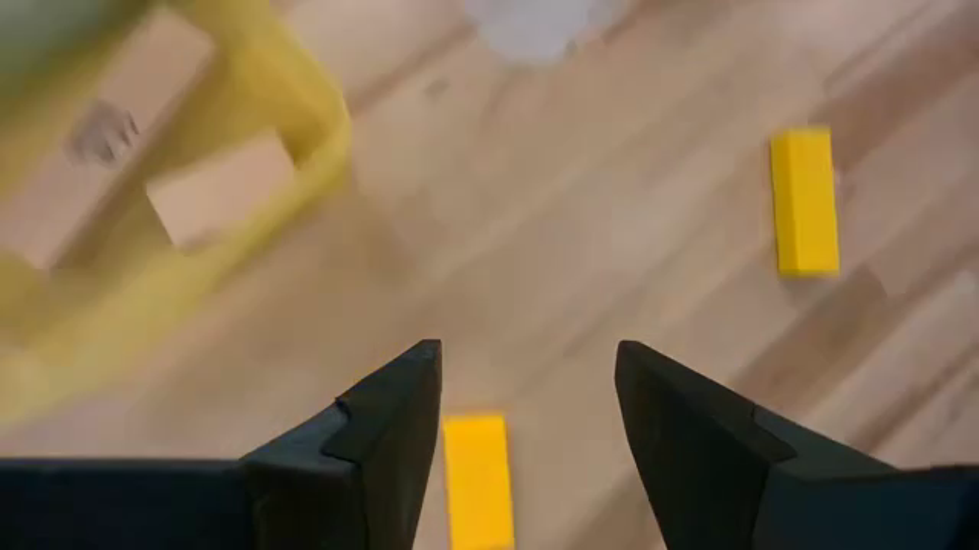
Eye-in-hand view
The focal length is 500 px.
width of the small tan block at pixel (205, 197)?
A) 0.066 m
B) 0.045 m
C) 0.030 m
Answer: C)
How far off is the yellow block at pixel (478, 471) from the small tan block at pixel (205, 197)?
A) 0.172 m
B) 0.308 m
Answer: A)
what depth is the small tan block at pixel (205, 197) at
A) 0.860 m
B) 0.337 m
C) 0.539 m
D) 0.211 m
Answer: D)
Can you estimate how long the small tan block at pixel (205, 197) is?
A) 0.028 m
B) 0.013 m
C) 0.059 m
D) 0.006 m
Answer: C)
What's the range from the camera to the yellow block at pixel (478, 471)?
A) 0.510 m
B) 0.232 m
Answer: B)
